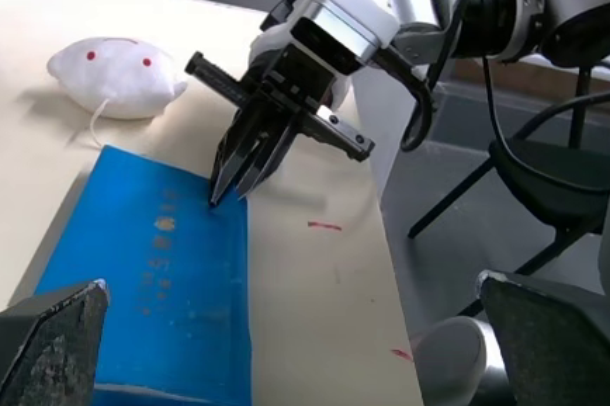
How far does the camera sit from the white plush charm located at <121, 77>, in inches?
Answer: 14.1 inches
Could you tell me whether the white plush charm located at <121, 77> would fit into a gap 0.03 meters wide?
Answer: nope
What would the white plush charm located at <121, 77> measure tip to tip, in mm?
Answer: 82 millimeters
